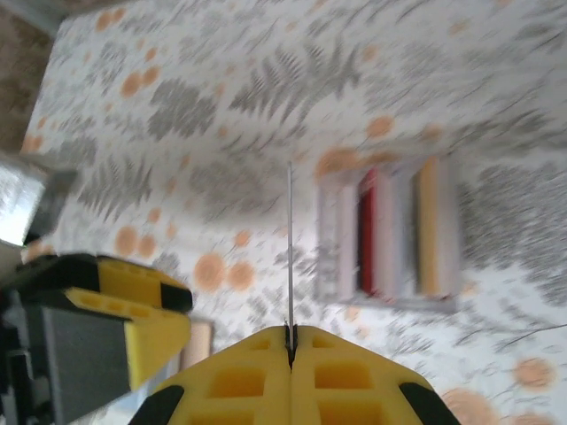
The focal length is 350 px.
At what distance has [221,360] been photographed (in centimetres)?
7.1

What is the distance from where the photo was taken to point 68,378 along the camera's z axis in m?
0.155

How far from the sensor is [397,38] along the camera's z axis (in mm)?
326

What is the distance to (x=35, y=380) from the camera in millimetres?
162

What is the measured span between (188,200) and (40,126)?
41.7 centimetres

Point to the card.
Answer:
(290, 257)

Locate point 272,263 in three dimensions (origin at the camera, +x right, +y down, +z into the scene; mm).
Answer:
(-13, 50, 339)

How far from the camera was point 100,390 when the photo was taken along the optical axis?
160 millimetres

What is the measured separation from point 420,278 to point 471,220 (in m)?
0.087

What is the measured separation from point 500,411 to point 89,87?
67.2cm

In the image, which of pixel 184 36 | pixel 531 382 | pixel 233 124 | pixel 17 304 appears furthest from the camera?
pixel 184 36

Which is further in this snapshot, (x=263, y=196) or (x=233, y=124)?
(x=233, y=124)

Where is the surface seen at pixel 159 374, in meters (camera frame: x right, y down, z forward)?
(-0.137, 0.175, 0.372)

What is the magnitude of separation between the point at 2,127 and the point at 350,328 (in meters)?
0.754

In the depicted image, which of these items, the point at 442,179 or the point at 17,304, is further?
the point at 442,179

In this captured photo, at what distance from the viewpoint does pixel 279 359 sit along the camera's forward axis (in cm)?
7.1

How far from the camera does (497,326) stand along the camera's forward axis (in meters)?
0.244

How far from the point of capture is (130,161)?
18.74 inches
